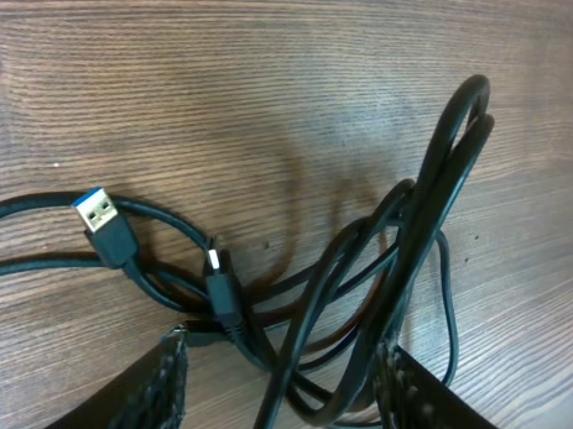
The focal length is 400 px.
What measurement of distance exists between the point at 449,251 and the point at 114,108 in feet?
0.773

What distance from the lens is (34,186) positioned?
0.502 ft

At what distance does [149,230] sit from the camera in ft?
0.583

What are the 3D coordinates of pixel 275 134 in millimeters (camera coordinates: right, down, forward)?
(-6, -40, 202)

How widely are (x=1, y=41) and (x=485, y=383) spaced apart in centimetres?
40.0

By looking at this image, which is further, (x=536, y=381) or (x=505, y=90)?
(x=536, y=381)

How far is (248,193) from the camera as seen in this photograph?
19.9cm

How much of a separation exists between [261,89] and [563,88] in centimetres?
27.8

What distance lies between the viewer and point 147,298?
0.598ft

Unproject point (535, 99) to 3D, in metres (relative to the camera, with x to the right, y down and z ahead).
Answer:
(0.193, -0.089, 0.310)

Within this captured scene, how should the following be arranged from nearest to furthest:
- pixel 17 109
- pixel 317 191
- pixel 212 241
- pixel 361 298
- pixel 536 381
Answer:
pixel 17 109 < pixel 212 241 < pixel 317 191 < pixel 361 298 < pixel 536 381

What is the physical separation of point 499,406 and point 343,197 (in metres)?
0.281

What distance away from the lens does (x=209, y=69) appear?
180 millimetres

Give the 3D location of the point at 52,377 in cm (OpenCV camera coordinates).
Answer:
(-9.9, 6.9, 16.7)

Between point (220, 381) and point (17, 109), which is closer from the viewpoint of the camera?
point (17, 109)

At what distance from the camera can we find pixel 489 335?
0.333 m

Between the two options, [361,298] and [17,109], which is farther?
[361,298]

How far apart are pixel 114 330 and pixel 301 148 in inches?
4.92

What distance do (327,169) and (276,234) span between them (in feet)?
0.150

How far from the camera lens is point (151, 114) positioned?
0.170 m

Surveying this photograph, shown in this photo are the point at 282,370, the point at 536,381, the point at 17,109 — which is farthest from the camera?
the point at 536,381

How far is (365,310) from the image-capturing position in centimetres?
25.4

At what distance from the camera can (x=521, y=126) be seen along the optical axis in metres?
0.307
